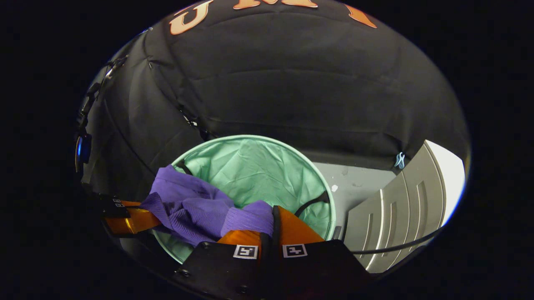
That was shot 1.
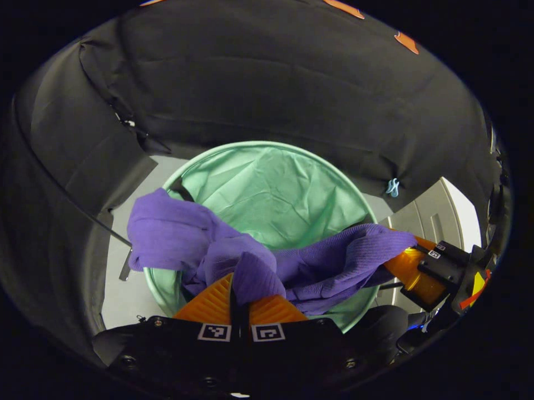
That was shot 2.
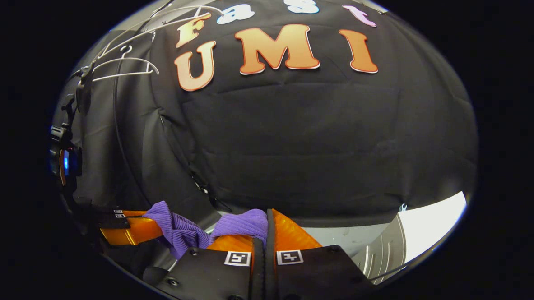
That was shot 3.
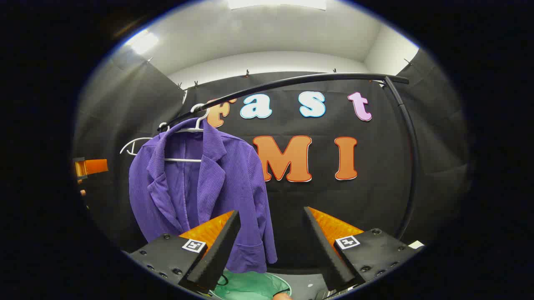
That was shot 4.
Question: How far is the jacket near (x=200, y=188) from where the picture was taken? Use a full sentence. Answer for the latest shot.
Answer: The jacket near (x=200, y=188) is at a depth of 0.303 m.

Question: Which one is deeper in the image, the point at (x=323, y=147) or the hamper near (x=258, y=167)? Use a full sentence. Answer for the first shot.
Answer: Ranking the hamper near (x=258, y=167) and the point at (x=323, y=147) by depth, the farther comes out as the point at (x=323, y=147).

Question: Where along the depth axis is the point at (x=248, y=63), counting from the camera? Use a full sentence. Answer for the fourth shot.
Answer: The camera is separated from the point at (x=248, y=63) by 1.580 m.

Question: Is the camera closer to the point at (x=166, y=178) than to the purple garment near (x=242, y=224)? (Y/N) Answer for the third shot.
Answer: N

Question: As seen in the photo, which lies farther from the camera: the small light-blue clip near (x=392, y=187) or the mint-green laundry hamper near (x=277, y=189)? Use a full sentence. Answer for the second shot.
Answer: Of the small light-blue clip near (x=392, y=187) and the mint-green laundry hamper near (x=277, y=189), the camera is farther from the small light-blue clip.

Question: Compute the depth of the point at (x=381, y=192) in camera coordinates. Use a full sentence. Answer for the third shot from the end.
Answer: The distance between the lens and the point at (x=381, y=192) is 0.873 m.

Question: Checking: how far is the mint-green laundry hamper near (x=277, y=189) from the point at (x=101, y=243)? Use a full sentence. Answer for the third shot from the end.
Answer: The direct distance between the mint-green laundry hamper near (x=277, y=189) and the point at (x=101, y=243) works out to 0.646 m.

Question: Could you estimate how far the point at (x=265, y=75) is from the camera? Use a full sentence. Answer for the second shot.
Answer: In camera coordinates, the point at (x=265, y=75) has a depth of 0.420 m.

